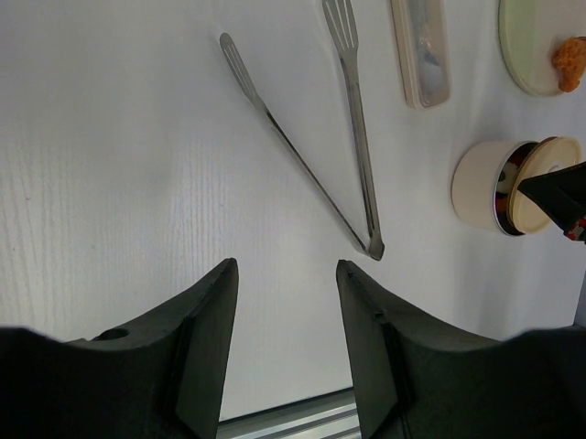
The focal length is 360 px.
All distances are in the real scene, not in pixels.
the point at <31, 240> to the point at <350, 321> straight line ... 25.9 cm
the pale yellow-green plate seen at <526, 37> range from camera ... 44.7 cm
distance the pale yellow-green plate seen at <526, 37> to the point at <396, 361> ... 53.4 cm
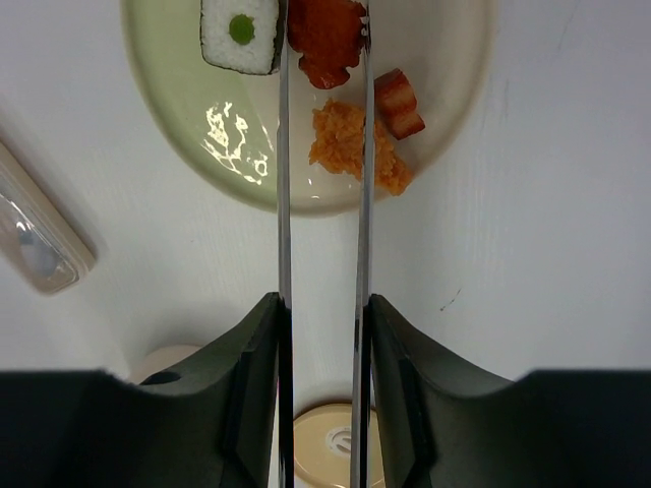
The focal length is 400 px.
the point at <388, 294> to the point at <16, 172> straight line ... 27.8 cm
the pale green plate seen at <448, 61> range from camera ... 22.7 cm
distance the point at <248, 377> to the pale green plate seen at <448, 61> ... 21.4 cm
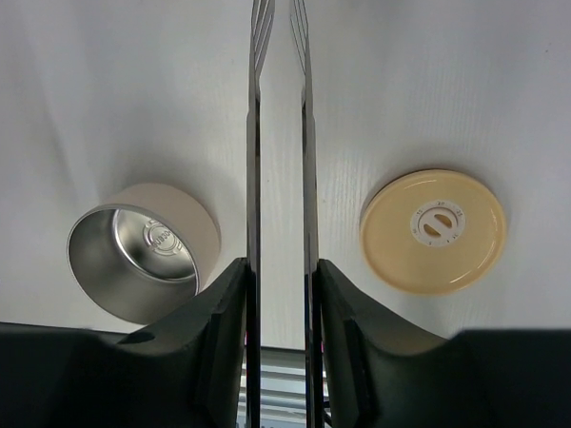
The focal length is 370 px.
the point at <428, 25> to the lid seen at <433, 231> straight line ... 15.4 cm
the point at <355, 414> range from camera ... 6.7 cm
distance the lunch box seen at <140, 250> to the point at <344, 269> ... 20.1 cm
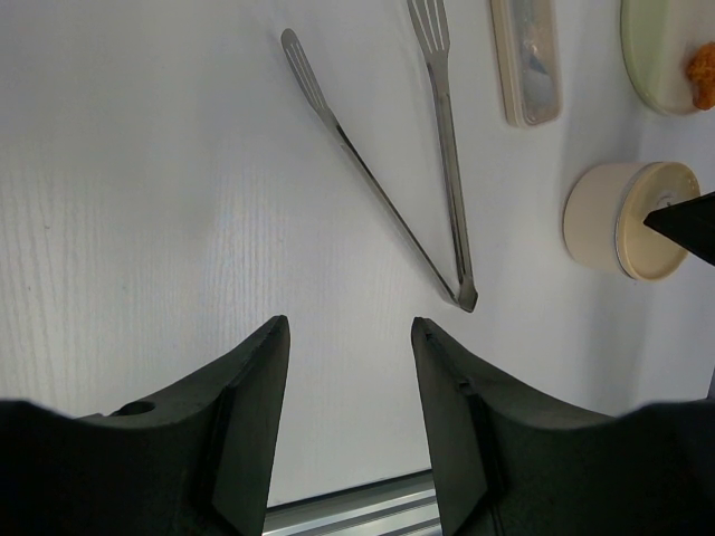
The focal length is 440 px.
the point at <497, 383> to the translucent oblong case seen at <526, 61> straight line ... 36.4 cm
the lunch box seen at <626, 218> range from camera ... 39.0 cm
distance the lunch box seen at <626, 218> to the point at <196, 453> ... 42.8 cm
